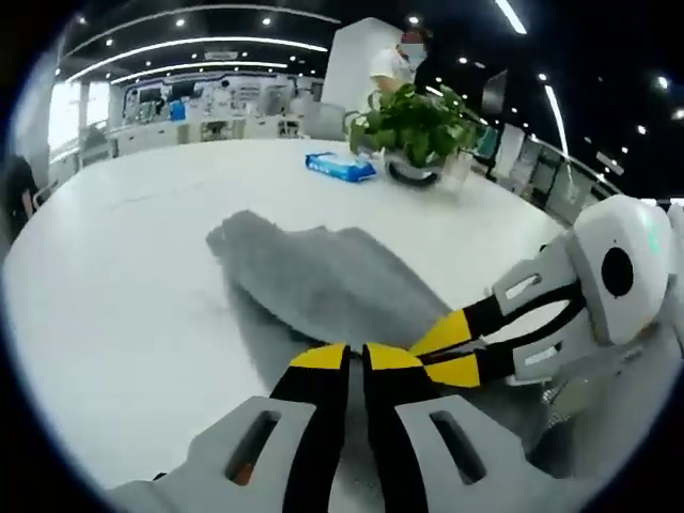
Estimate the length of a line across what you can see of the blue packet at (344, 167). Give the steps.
Real size ≈ 19.1 cm
Edge pixels: (305, 158), (374, 175)
Size in pixels = sqrt((374 - 305)^2 + (175 - 158)^2) = 71 px
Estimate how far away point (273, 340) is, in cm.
15.8
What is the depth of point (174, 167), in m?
0.450
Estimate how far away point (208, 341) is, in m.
0.143
